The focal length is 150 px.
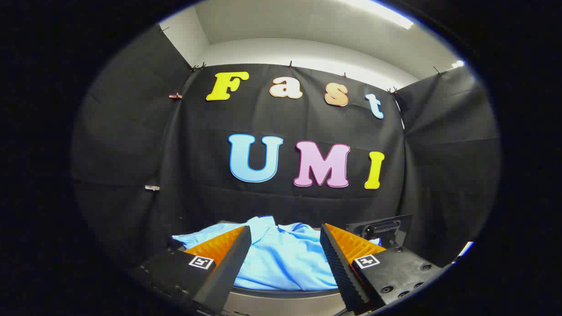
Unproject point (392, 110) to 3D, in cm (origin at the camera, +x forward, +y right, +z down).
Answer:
(104.5, 108.1, -54.9)

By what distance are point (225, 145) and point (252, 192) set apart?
367 millimetres

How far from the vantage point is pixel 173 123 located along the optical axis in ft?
2.610

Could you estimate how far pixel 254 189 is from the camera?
849 millimetres

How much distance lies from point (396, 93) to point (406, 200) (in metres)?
1.275

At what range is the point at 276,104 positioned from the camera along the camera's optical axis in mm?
928

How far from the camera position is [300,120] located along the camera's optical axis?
93.0cm

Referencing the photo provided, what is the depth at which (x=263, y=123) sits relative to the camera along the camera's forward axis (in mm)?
901

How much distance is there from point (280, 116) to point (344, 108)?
20.05 inches

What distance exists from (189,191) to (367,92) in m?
1.707

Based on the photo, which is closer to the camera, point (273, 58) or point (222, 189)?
point (222, 189)

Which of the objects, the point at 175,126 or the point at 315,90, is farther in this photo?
the point at 315,90

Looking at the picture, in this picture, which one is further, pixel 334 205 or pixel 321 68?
pixel 321 68

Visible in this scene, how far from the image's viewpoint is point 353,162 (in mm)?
925

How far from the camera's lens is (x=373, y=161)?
941 millimetres

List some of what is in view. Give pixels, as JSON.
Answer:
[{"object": "light blue collared shirt", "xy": [284, 255]}]

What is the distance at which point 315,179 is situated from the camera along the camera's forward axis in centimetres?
89.1

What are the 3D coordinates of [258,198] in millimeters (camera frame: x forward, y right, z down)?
(846, -136, 278)
